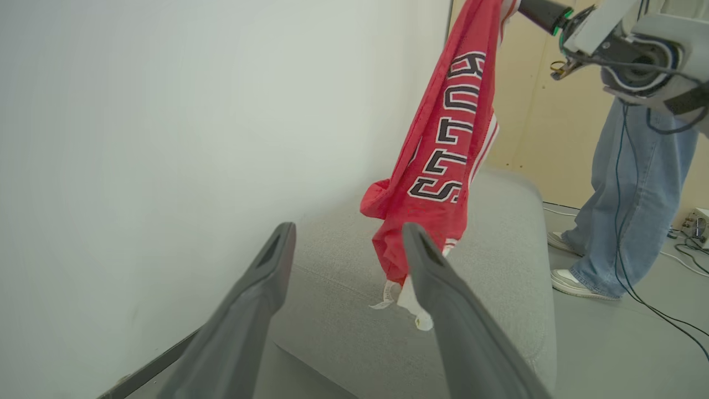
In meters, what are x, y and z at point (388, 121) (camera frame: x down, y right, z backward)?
(-0.492, 0.176, -1.407)

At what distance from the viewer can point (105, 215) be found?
0.489m

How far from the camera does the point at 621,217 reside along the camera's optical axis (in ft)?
2.740

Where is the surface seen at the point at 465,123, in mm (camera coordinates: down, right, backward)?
(-91, 112, -266)

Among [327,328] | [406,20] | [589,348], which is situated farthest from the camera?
[406,20]

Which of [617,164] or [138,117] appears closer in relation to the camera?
[138,117]

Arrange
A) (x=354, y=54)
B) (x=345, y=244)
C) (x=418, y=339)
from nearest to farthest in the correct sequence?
1. (x=418, y=339)
2. (x=345, y=244)
3. (x=354, y=54)

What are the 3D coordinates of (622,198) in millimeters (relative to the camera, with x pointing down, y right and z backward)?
(-53, 866, -821)

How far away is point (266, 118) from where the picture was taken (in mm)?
744

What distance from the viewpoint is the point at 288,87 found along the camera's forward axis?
784mm

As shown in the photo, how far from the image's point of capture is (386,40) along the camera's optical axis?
1.193 m

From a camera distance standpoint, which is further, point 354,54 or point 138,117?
point 354,54

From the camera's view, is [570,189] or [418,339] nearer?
[418,339]

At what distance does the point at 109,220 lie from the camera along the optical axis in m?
0.497

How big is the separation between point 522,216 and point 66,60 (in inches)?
40.32

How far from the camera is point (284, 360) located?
2.326ft

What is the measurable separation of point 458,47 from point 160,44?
1.833ft

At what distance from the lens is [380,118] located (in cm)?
133.7

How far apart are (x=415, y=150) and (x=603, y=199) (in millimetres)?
1010

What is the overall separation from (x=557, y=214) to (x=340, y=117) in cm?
161.4

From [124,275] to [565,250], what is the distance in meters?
1.692

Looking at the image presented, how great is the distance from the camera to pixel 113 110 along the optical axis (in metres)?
0.461

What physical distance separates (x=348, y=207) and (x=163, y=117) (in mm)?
458
